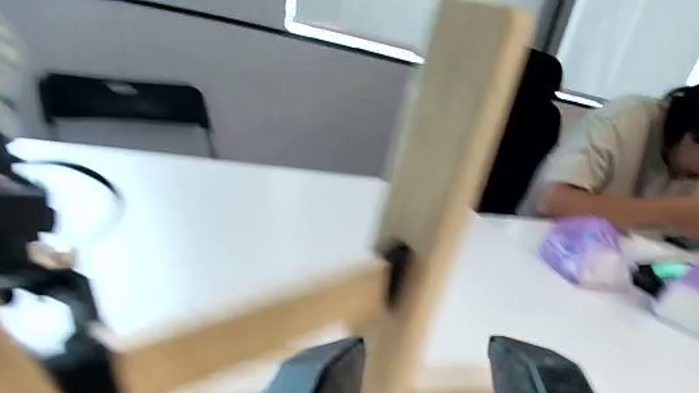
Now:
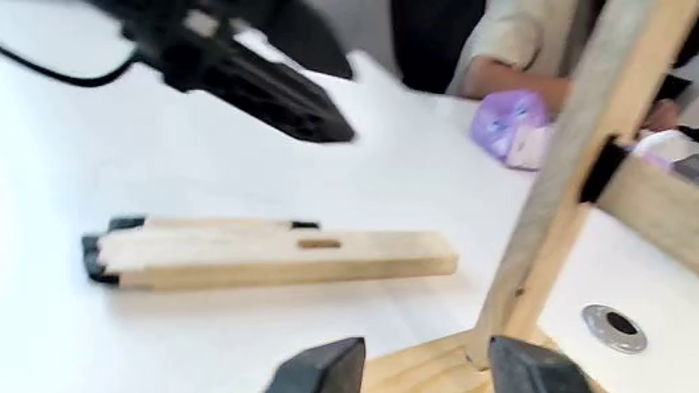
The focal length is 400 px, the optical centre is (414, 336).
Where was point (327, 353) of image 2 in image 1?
on the gripper
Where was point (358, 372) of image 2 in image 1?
on the gripper
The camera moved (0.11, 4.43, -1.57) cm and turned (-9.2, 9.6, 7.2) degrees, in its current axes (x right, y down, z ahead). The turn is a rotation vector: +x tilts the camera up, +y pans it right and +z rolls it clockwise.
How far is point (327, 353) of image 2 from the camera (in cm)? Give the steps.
Match in image 1: it moves with the camera, so can't triangulate
Depth ≈ 8.0 cm
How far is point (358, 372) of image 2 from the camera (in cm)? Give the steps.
Match in image 1: it moves with the camera, so can't triangulate
Depth ≈ 9.2 cm
